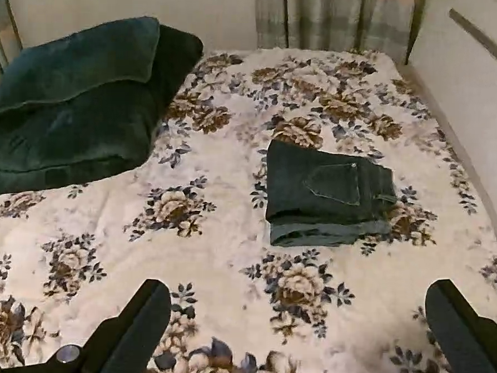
> Keeping the camera still, which direction would the dark green cloth seen at 326,200 have to move to be centred left-to-right in the image? Choose left or right.
[A] right [B] left
[B]
> Is the dark green cloth seen at 326,200 wider than 400 millimetres in width?
[A] Yes [B] No
[B]
